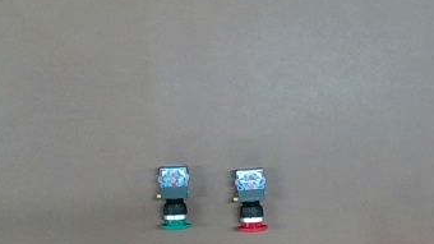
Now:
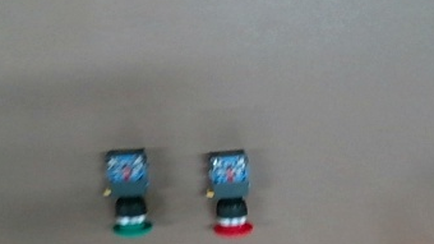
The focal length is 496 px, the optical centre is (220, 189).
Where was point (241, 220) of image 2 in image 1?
[259, 220]
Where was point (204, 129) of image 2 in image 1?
[232, 151]
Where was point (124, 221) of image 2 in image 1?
[170, 218]
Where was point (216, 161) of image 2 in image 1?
[240, 173]
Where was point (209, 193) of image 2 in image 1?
[235, 199]
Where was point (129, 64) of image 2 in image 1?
[179, 103]
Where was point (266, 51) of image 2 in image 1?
[277, 95]
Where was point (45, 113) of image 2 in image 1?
[116, 137]
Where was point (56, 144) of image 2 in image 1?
[122, 161]
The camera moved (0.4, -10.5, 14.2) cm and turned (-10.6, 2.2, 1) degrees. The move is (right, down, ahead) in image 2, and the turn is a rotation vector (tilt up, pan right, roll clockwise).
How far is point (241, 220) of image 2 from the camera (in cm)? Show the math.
In image 1: (259, 220)
Lens distortion: small
Without the rotation = (259, 220) rotated by (10.6, -2.2, -1) degrees = (240, 127)
Disparity in y = 127 - 220 = -93 px
Pixels from centre = 127 - 189 = -62 px
Depth = (focal length · move down - pixels from centre · move ahead) / disparity = (496 · (-10.5) - (-62) · 14.2) / (-93) = (-5208 - (-880.4)) / (-93) = -4327.6 / (-93) = 46.5 cm
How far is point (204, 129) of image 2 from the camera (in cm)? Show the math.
In image 1: (232, 151)
Lens distortion: small
Without the rotation = (232, 151) rotated by (10.6, -2.2, -1) degrees = (211, 56)
Disparity in y = 56 - 129 = -73 px
Pixels from centre = 56 - 189 = -133 px
Depth = (focal length · move down - pixels from centre · move ahead) / disparity = (496 · (-10.5) - (-133) · 14.2) / (-73) = (-5208 - (-1888.6)) / (-73) = -3319.4 / (-73) = 45.5 cm
